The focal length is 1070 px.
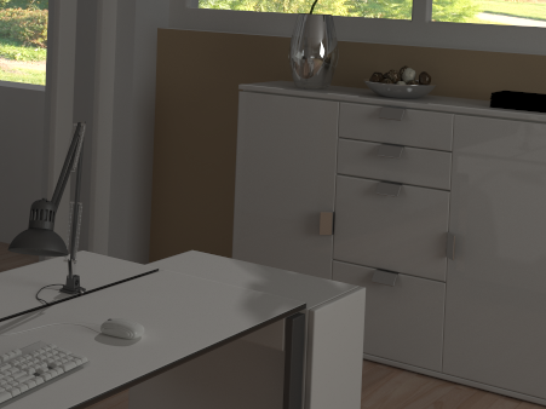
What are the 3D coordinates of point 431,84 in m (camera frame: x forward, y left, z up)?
(4.59, -0.68, 0.52)

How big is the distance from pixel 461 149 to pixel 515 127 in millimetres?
235

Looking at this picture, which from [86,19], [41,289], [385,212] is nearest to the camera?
[41,289]

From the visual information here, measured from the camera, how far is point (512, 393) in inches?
170

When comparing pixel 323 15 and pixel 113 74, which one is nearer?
pixel 323 15

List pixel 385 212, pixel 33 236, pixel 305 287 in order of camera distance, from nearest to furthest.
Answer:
1. pixel 33 236
2. pixel 305 287
3. pixel 385 212

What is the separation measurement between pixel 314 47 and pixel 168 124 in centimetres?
116

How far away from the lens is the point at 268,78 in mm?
5112

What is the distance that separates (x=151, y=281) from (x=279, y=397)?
1.53 feet

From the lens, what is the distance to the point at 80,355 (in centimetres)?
246

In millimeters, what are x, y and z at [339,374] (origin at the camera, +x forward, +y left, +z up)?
(3124, -182, -465)

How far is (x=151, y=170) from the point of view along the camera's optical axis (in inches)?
219

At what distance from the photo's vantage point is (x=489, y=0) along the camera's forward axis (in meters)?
4.60

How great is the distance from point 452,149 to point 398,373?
941 millimetres

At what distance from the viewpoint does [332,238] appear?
15.2 ft

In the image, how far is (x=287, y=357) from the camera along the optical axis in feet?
9.62

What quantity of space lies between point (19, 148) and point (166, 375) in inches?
76.5

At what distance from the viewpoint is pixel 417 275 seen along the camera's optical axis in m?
4.45

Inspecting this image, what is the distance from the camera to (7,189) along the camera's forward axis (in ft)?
15.8

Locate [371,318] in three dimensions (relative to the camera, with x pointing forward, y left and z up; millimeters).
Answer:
(4589, -401, -460)

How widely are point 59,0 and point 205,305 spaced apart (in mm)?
2474

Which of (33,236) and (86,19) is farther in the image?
(86,19)
